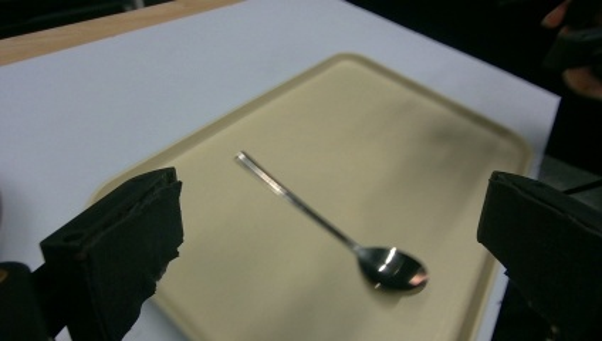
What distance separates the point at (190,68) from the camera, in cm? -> About 37 cm.
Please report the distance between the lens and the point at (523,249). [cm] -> About 7 cm.
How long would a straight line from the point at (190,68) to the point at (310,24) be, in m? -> About 0.23 m.
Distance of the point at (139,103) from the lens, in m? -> About 0.31 m.
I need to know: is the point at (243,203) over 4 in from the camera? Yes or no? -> Yes.
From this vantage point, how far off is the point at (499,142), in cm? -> About 36 cm.
